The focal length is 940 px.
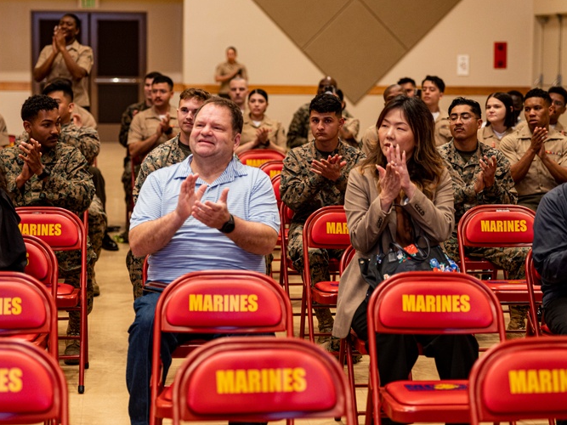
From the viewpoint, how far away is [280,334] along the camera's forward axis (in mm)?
5890

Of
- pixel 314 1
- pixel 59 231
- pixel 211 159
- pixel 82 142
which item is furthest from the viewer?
pixel 314 1

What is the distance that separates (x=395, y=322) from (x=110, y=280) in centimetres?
417

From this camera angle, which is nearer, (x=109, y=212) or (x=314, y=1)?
(x=109, y=212)

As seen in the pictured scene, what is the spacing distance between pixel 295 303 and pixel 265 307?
3.16 meters

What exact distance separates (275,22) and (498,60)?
3.36 metres

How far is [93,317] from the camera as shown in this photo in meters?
6.13

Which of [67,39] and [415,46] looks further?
[415,46]

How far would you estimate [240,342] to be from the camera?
8.91ft

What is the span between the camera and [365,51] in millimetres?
13705

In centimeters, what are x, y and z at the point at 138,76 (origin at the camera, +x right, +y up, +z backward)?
(-262, 244, -1693)

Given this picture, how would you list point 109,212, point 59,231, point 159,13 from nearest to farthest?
point 59,231 < point 109,212 < point 159,13

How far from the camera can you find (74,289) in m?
4.77

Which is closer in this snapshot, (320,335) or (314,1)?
(320,335)

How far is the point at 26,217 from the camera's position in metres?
4.83

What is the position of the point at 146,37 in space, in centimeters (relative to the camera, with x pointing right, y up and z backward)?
(-243, 310, -1662)

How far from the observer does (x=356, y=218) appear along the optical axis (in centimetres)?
402

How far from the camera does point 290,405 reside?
270cm

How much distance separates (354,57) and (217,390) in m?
11.4

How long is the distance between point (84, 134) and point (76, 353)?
230 cm

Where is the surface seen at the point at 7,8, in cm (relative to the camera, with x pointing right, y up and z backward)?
(-470, 347, -1592)

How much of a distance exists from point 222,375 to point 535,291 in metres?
2.49

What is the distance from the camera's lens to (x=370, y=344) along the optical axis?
3.43 meters
